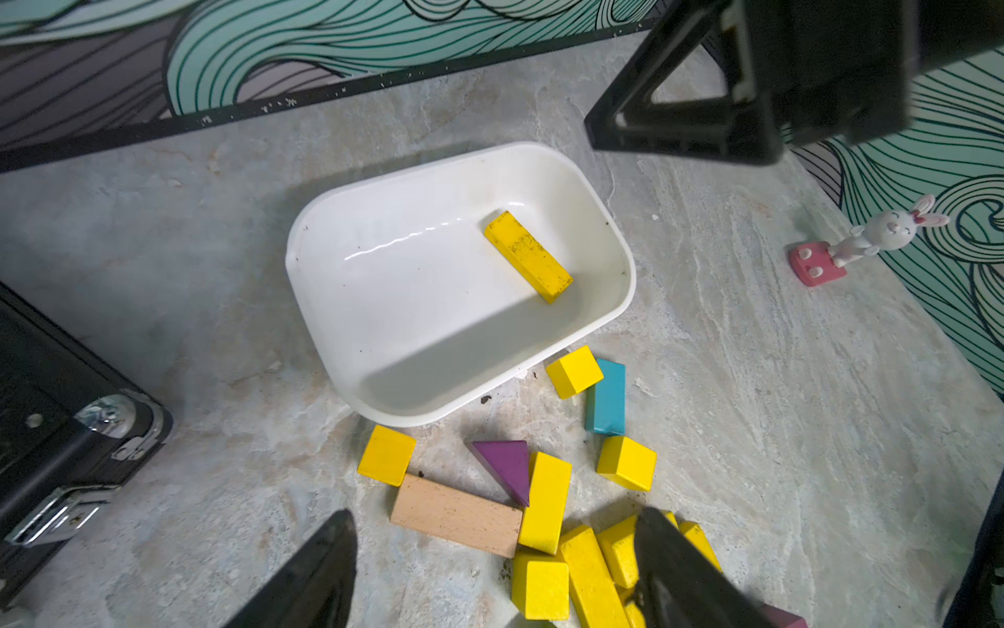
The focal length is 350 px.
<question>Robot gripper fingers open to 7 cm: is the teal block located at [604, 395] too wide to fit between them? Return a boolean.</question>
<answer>False</answer>
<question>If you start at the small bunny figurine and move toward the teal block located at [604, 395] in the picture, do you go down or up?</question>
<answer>Down</answer>
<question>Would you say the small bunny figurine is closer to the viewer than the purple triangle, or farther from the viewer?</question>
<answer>Farther</answer>
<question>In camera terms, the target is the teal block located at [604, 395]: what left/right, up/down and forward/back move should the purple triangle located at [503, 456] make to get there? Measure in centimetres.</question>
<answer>Right by 8.7 cm, then up by 3.0 cm, then forward by 5.0 cm</answer>
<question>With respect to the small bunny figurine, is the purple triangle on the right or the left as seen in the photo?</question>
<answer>Left</answer>
